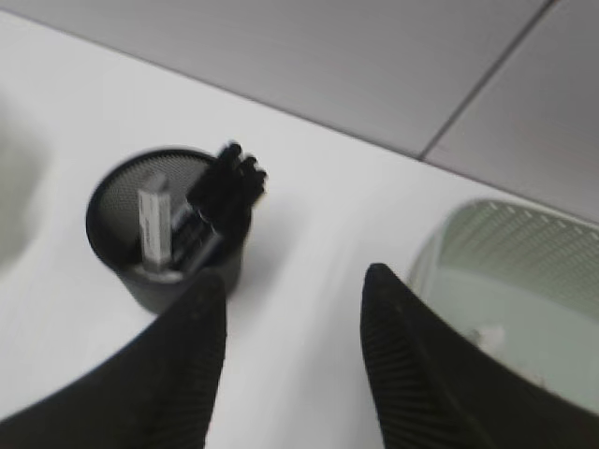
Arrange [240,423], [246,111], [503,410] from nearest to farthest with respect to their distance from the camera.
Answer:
[503,410] → [240,423] → [246,111]

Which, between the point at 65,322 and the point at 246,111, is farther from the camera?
the point at 246,111

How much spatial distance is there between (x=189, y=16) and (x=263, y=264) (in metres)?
0.208

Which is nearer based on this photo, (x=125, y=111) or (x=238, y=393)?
(x=238, y=393)

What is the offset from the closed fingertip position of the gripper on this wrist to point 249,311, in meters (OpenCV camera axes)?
(-0.034, 0.046, 0.193)

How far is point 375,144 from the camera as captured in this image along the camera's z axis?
0.416 m

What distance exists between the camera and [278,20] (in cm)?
34.5

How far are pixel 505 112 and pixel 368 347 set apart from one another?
0.976 feet

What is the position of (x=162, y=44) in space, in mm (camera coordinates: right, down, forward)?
(-121, -142, 403)

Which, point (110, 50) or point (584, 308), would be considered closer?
point (584, 308)

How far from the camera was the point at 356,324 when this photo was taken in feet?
1.057

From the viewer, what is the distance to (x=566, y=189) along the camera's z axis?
0.404 metres

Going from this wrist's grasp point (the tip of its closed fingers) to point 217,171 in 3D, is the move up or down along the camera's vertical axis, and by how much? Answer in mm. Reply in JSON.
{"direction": "up", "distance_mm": 45}

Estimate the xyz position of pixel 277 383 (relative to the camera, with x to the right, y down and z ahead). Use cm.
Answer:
(-1.5, 11.4, 30.1)

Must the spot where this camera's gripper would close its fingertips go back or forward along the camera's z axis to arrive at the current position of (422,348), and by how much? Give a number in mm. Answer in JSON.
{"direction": "back", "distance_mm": 40}

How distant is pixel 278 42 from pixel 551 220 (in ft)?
0.774

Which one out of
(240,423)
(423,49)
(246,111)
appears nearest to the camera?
(240,423)

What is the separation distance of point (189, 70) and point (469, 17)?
24.4cm

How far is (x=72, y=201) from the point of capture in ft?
1.062

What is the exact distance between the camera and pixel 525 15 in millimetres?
282

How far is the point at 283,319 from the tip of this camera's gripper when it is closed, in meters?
0.202

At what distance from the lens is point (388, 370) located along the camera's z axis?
9.8 centimetres

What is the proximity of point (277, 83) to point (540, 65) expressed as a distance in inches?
7.99

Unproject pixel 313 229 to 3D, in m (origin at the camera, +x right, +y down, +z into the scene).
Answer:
(0.009, 0.017, 0.343)

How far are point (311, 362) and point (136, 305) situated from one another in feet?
0.401

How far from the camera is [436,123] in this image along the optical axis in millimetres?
387

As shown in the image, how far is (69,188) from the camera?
0.327 m
